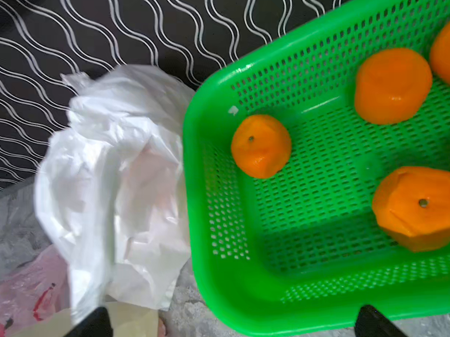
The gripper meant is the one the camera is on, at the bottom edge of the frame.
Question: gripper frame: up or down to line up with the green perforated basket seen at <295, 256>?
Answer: down

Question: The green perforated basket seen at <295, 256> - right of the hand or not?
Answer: yes

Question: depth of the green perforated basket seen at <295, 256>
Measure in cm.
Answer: roughly 29.0 centimetres

